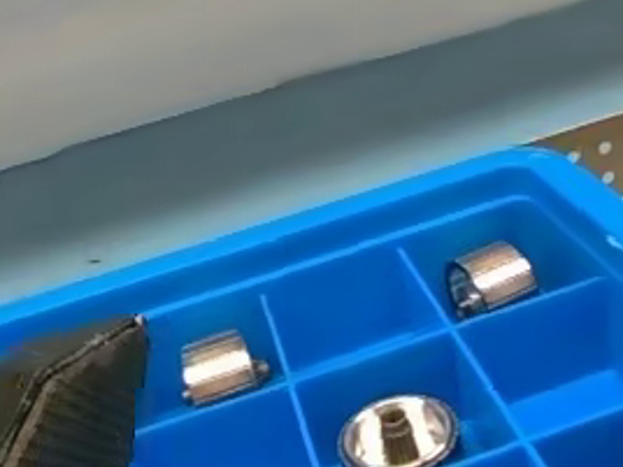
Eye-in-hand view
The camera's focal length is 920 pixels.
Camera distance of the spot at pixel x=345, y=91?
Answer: 59.1 cm
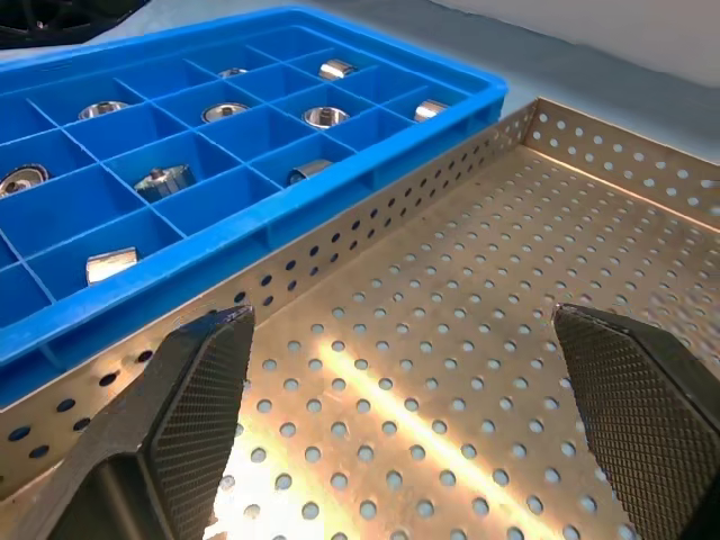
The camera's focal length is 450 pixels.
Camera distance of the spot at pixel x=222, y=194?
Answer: 25.9 cm
